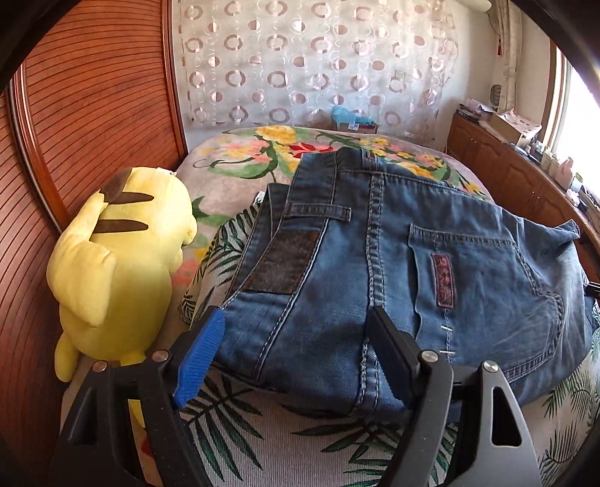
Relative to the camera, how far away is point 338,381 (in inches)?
3.73

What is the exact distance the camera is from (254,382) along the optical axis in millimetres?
103

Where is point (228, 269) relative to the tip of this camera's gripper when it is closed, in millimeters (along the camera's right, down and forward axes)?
(-49, -22, 39)

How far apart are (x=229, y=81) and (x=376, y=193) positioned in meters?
1.757

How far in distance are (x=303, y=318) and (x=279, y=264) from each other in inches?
1.85

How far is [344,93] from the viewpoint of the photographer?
142.7 cm

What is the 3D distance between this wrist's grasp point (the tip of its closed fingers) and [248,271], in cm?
5.0

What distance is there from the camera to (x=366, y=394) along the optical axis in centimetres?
8.8

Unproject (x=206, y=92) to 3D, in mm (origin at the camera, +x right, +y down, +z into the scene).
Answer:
(-670, -1219, 1367)

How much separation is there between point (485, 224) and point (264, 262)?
0.649 ft

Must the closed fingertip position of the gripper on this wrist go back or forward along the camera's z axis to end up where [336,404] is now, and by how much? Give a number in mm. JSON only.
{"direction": "back", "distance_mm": 40}

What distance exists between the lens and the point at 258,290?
14.2 cm

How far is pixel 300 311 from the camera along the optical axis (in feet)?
0.411

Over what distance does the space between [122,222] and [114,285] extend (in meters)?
0.120

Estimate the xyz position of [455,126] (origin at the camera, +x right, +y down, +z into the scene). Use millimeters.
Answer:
(1400, -1094, 1438)

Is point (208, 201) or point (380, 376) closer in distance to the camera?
point (380, 376)

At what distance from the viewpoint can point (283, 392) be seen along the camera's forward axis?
10.0 cm

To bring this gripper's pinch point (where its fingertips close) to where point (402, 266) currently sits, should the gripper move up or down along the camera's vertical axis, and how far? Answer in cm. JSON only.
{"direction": "up", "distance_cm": 2.5}

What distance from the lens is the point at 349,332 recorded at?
11.2 cm

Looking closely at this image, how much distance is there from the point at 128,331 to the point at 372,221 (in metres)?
0.333

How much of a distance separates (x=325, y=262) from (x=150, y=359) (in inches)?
4.54

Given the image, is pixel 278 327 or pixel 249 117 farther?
pixel 249 117

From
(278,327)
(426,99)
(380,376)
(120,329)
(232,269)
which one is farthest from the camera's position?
(426,99)

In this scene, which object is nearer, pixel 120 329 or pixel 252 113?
pixel 120 329

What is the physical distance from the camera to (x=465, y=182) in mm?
852

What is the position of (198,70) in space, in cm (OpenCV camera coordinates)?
(-70.9, -135.4, 121.8)

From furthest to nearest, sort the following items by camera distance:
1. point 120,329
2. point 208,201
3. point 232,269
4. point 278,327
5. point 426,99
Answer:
point 426,99 > point 208,201 > point 120,329 > point 232,269 > point 278,327
